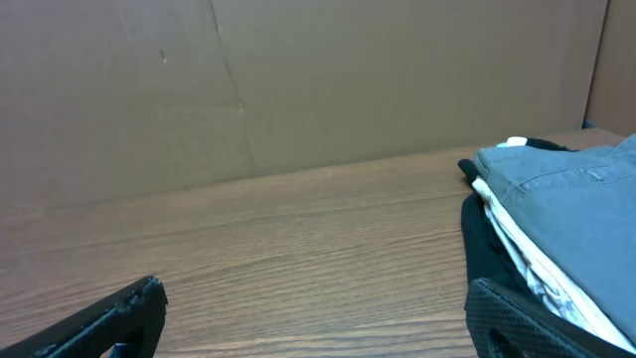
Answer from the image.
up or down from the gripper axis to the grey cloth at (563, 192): down
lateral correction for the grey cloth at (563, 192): right
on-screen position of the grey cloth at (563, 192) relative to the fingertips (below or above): above
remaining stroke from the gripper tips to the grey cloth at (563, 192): 8.3 inches
